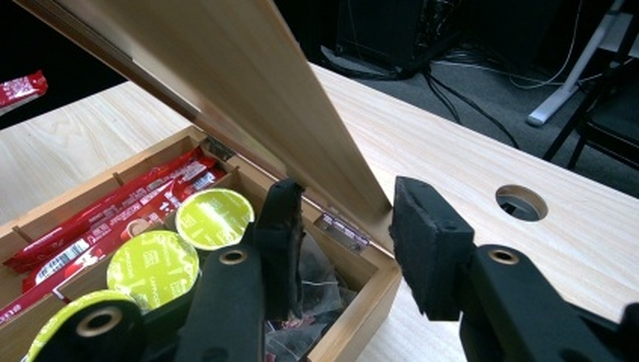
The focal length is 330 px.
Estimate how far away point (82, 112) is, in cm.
45.7
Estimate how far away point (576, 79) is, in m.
1.577
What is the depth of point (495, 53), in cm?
170.8
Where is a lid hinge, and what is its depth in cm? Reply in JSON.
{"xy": [332, 225], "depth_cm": 22.5}
